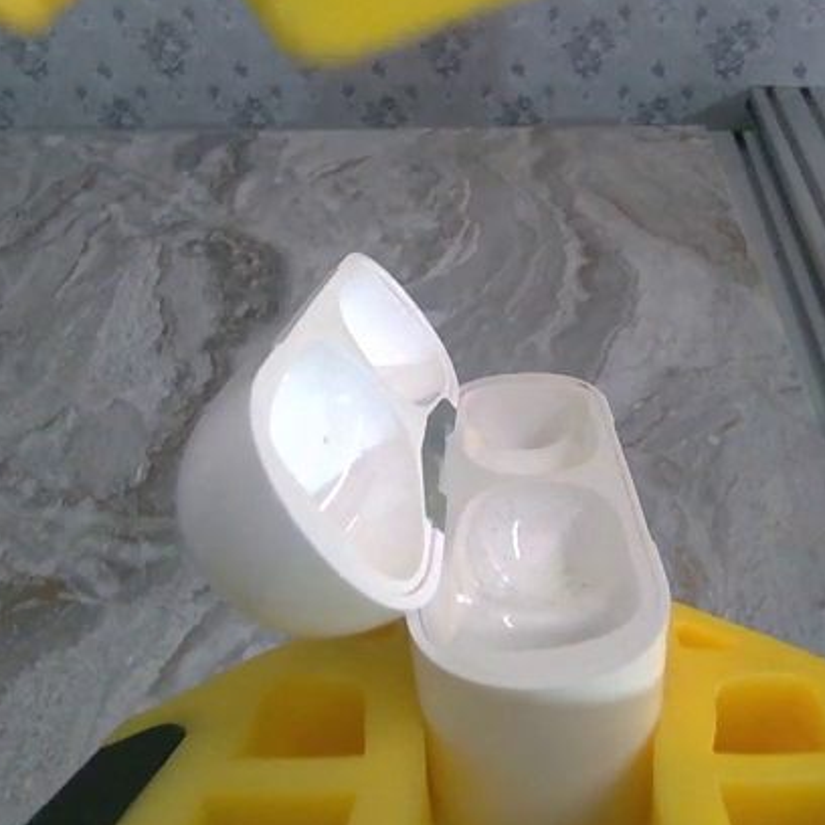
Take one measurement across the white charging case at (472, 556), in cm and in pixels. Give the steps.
True size ≈ 4.2 cm
Endpoints: (269, 350), (648, 736)
Apparent size = √((648 - 269)² + (736 - 350)²) = 541 px
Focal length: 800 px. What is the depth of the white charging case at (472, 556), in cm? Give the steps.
Depth = focal length × true size / apparent size = 800 × 4.2 / 541 = 6.2 cm
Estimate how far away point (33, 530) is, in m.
0.347
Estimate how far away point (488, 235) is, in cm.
50.5
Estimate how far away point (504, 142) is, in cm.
58.9
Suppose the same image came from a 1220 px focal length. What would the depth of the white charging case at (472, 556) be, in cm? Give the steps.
Depth = focal length × true size / apparent size = 1220 × 4.2 / 541 = 9.5 cm
